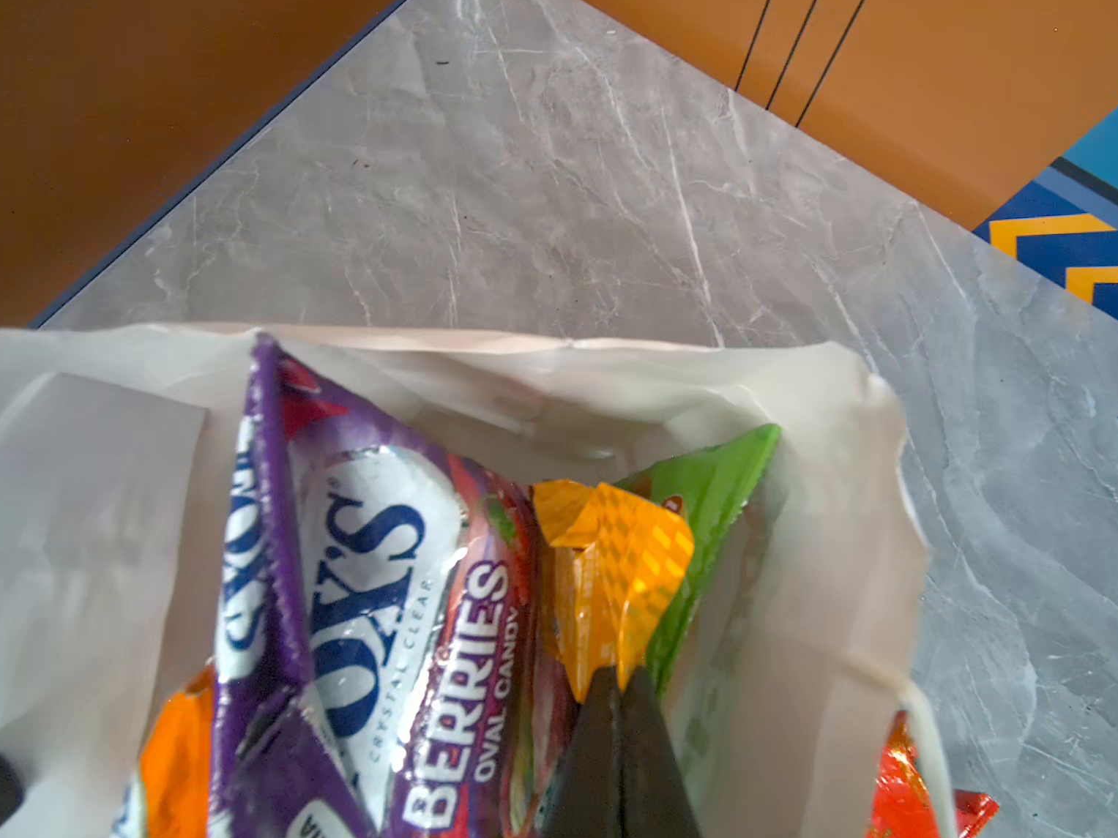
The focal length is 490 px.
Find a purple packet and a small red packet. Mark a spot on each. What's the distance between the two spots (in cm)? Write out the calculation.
Purple packet: pixel (375, 620), depth ≈ 10.8 cm
Small red packet: pixel (911, 837), depth ≈ 29.8 cm
Offset across the image ≈ 30.4 cm
Depth offset = 29.8 − 10.8 = 19.0 cm
Total distance = √(offset across the image² + depth offset²) = √(30.4² + 19.0²) = 35.8 cm
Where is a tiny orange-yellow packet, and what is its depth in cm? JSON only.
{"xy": [624, 544], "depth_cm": 10.1}
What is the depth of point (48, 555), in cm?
9.6
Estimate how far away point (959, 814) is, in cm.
28.9
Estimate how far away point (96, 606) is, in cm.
10.5
